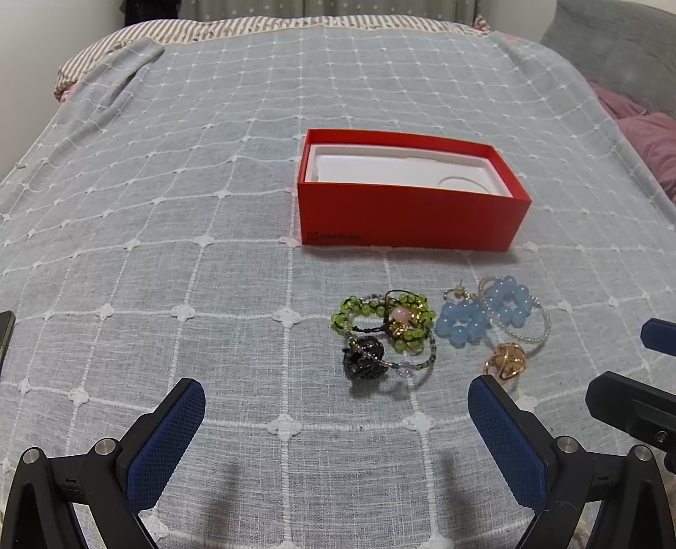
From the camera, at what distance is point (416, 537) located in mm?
108

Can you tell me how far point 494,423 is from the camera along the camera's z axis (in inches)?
3.40

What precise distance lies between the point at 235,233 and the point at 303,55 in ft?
2.197

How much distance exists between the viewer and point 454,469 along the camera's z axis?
131 mm

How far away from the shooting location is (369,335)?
18.7 cm

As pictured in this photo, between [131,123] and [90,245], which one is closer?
[90,245]

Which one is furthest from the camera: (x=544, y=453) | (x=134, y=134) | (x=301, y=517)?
(x=134, y=134)

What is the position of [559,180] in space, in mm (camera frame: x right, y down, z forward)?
(315, -146, 343)

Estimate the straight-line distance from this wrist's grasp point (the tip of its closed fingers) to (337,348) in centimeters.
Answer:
4.9

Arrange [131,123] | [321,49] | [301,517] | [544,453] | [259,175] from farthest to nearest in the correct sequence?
[321,49], [131,123], [259,175], [301,517], [544,453]

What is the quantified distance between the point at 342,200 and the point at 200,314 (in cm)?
12.4

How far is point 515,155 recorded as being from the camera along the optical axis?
0.383 meters

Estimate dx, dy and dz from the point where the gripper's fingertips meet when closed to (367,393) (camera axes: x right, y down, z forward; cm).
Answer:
(1.6, 2.5, 3.1)

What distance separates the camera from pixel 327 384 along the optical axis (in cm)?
16.5

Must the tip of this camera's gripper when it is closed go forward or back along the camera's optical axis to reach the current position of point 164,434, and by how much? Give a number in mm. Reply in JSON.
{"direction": "back", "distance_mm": 57}

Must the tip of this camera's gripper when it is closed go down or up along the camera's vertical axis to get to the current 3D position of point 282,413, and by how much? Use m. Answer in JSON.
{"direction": "down", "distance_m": 0.034}

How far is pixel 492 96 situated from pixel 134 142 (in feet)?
2.471

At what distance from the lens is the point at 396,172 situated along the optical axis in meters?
0.247

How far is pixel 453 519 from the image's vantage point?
0.369ft

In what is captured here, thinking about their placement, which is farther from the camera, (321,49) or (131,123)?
(321,49)

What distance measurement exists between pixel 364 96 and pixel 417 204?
434 millimetres

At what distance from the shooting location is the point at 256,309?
19.6 cm

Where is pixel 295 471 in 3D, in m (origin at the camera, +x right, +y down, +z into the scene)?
(-0.021, 0.093, 0.133)

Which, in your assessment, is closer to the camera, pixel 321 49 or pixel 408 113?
pixel 408 113

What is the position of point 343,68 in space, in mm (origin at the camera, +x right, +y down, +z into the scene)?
(11, -513, 612)

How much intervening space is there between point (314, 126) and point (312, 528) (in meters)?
0.437

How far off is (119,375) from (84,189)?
323 millimetres
